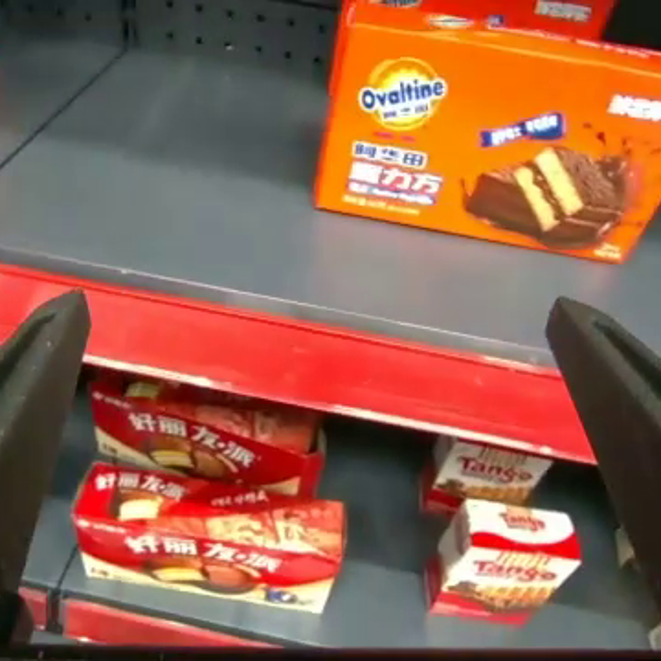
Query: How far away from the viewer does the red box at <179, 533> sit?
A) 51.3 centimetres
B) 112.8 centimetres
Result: A
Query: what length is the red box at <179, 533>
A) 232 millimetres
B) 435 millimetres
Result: A
